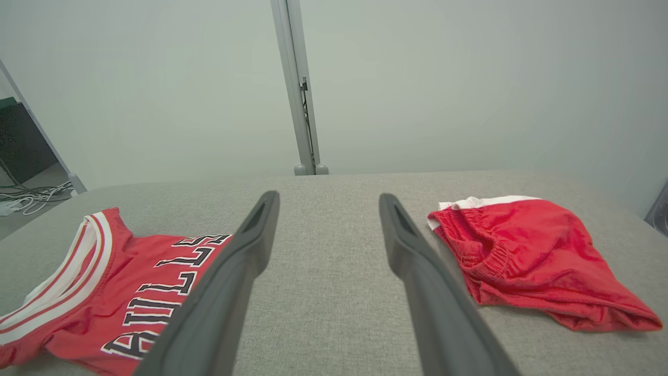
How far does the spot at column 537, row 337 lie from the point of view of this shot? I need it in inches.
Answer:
Around 8.1 inches.
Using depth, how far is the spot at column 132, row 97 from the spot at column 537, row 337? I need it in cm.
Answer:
Roughly 107.2 centimeters in a straight line.
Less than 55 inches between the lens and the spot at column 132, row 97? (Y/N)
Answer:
Y
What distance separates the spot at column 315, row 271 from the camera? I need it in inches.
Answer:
It's about 11.1 inches away.
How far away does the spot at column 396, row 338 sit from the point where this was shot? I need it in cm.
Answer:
It's roughly 21.7 centimeters from the lens.
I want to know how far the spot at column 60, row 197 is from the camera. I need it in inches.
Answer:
Looks like 53.4 inches.
